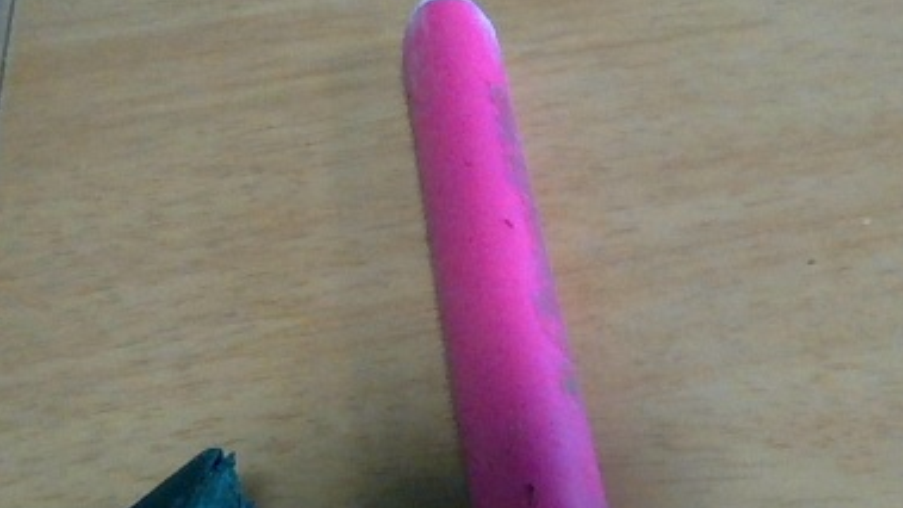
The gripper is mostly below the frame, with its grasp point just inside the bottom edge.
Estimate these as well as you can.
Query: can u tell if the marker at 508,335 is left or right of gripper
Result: left
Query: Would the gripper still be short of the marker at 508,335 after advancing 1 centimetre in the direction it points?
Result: yes
